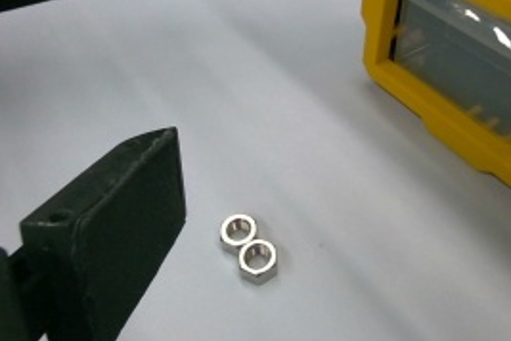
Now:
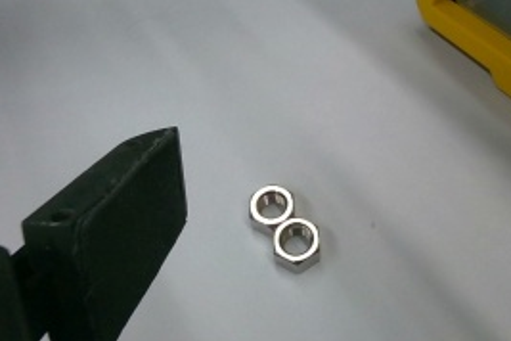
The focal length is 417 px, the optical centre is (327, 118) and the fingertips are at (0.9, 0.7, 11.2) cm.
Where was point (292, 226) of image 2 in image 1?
[254, 246]
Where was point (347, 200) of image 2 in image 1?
[301, 225]
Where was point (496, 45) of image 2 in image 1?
[425, 97]
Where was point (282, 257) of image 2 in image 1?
[246, 271]
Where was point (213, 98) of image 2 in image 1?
[191, 142]
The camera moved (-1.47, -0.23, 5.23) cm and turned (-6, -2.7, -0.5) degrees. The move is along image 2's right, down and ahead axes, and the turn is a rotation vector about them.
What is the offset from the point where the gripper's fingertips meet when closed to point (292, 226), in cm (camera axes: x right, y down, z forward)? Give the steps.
Same point in image 1: (254, 246)
Lens distortion: small
Corrected for the turn = (254, 246) rotated by (6, 2.7, 0.5) degrees = (275, 198)
Disparity in y = 198 - 226 = -28 px
Pixels from centre = 198 - 118 = 80 px
Depth = (focal length * move down - pixels from centre * move ahead) / disparity = (417 * (-0.23) - 80 * 5.23) / (-28) = (-95.91 - 418.4) / (-28) = -514.31 / (-28) = 18.4 cm
Right of the camera = (x - centre x) * depth / focal length = (292 - 327) * 18.4 / 417 = -1.5 cm
Down from the camera = (y - centre y) * depth / focal length = (226 - 118) * 18.4 / 417 = 4.8 cm
From the fingertips = (right, down, depth) - fingertips = (-1.5, 4.8, 18.4) - (0.9, 0.7, 11.2) = (-2.4, 4.1, 7.2) cm
Between the fingers? no
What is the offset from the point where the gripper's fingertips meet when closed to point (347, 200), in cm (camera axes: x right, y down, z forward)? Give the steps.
Same point in image 1: (301, 225)
Lens distortion: small
Corrected for the turn = (301, 225) rotated by (6, 2.7, 0.5) degrees = (320, 179)
Disparity in x = 320 - 347 = -27 px
Pixels from centre = 320 - 327 = -7 px
Depth = (focal length * move right - pixels from centre * move ahead) / disparity = (417 * (-1.47) - (-7) * 5.23) / (-27) = (-612.99 - (-36.61)) / (-27) = -576.38 / (-27) = 21.3 cm
Right of the camera = (x - centre x) * depth / focal length = (347 - 327) * 21.3 / 417 = 1.0 cm
Down from the camera = (y - centre y) * depth / focal length = (200 - 118) * 21.3 / 417 = 4.2 cm
From the fingertips = (right, down, depth) - fingertips = (1.0, 4.2, 21.3) - (0.9, 0.7, 11.2) = (0.1, 3.5, 10.1) cm
Between the fingers? no
